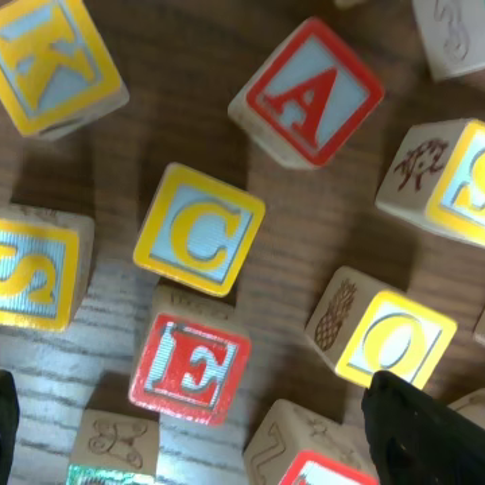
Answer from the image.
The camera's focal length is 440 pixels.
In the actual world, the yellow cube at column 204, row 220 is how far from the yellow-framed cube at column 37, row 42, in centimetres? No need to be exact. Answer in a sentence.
In the real scene, the yellow cube at column 204, row 220 and the yellow-framed cube at column 37, row 42 are separated by 6 cm, point to point.
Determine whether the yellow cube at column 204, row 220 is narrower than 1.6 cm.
No.
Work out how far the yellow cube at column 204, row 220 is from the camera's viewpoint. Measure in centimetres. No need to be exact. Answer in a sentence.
The range from the camera to the yellow cube at column 204, row 220 is 12 cm.
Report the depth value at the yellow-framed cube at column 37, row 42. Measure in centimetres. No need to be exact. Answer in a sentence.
From the viewpoint of this photo, the yellow-framed cube at column 37, row 42 is 11 cm away.
